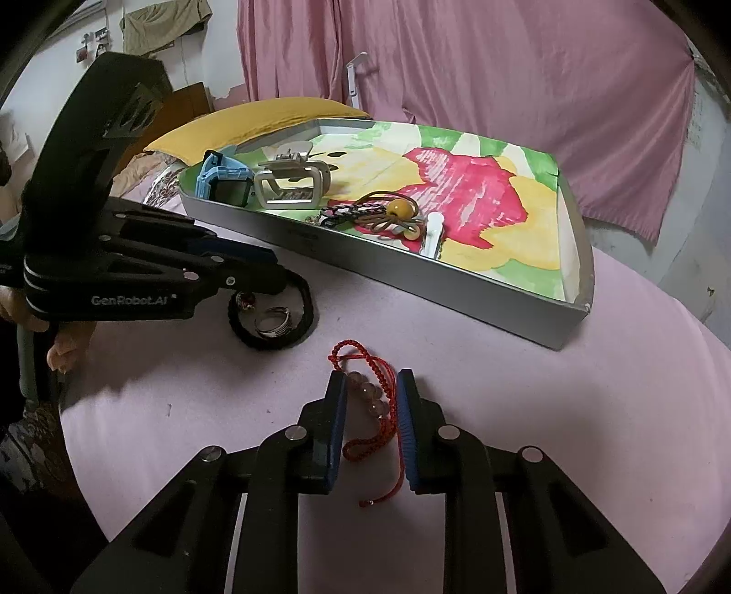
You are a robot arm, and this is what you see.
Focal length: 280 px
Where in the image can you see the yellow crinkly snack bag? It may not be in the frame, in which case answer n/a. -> n/a
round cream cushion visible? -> nope
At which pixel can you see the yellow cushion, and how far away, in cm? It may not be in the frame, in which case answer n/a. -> (256, 116), 55.6 cm
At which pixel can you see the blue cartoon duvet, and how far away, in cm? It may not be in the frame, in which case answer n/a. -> n/a
